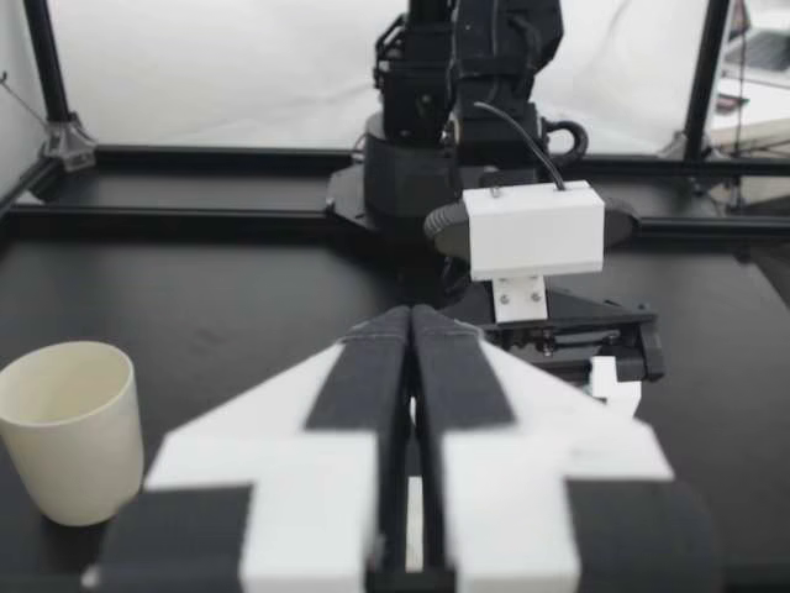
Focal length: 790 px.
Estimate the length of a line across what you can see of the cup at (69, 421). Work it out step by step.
True size ≈ 10.5 cm
Edge pixels: (61, 343), (81, 526)
Size in pixels = sqrt((81 - 61)^2 + (526 - 343)^2) = 184 px
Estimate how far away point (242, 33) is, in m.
0.86
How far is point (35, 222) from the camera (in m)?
0.71
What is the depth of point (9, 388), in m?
0.44
